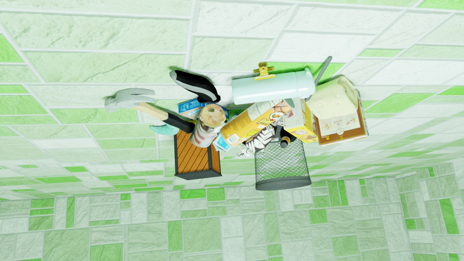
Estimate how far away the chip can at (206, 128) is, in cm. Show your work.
Opposite edges: (217, 104), (199, 147)
True size across the view ≈ 14.1 cm
Size in the image = √((217 - 199)² + (147 - 104)²) = 47 px
Focal length ≈ 330 px
Distance = focal length · true size / size in the image = 330 · 14.1 / 47 = 99.0 cm
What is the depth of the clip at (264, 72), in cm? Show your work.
Opposite edges: (254, 69), (273, 69)
True size across the view ≈ 4.7 cm
Size in the image = 273 - 254 = 19 px
Distance = focal length · true size / size in the image = 330 · 4.7 / 19 = 81.6 cm
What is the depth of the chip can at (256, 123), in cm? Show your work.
Opposite edges: (216, 149), (289, 98)
True size across the view ≈ 25.5 cm
Size in the image = √((289 - 216)² + (149 - 98)²) = 89 px
Distance = focal length · true size / size in the image = 330 · 25.5 / 89 = 94.6 cm
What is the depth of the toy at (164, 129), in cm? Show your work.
Opposite edges: (149, 127), (179, 130)
True size across the view ≈ 10.4 cm
Size in the image = √((179 - 149)² + (130 - 127)²) = 30 px
Distance = focal length · true size / size in the image = 330 · 10.4 / 30 = 114.4 cm
